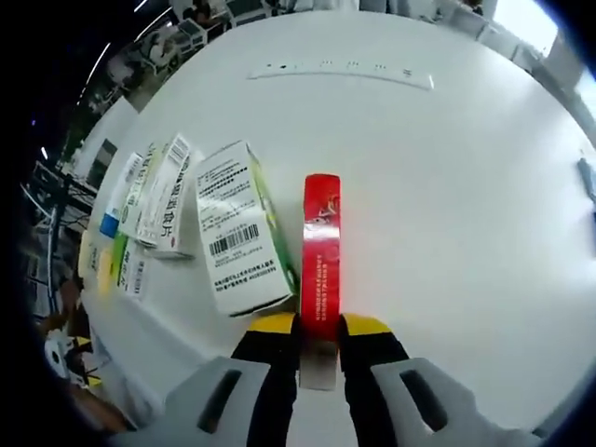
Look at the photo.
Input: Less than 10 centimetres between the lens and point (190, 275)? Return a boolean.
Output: False
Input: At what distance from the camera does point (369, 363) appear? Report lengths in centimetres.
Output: About 6.1 centimetres
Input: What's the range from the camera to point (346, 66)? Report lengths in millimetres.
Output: About 233 millimetres
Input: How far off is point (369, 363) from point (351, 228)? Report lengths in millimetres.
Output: About 113 millimetres
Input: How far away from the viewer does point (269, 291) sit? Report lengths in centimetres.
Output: About 10.6 centimetres
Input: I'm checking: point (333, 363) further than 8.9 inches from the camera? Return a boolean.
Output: False
